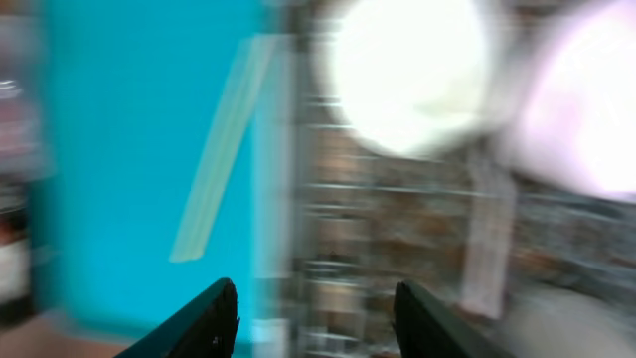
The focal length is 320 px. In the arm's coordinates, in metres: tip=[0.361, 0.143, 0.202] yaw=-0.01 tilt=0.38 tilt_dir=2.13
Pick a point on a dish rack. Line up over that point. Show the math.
Dish rack: pixel (383, 214)
Spot straight below the gripper: (362, 192)
Offset right in the image ≈ 0.019 m
Offset up in the image ≈ -0.019 m
Image right, in the arm's axes = (cos(yaw), sin(yaw)) = (cos(-0.01), sin(-0.01)) = (1.000, -0.010)
Image up, in the arm's axes = (-sin(yaw), cos(yaw)) = (0.010, 1.000)
Move = offset right × image right + offset up × image up = 0.019 × (1.000, -0.010) + (-0.019) × (0.010, 1.000) = (0.019, -0.019) m
New position = tip + move = (0.361, 0.143) + (0.019, -0.019) = (0.380, 0.124) m
Length of the move = √(0.019² + (-0.019)²) = 0.027 m
Lined up before the move (within 0.02 m)? 0.027 ≥ 0.02, so no
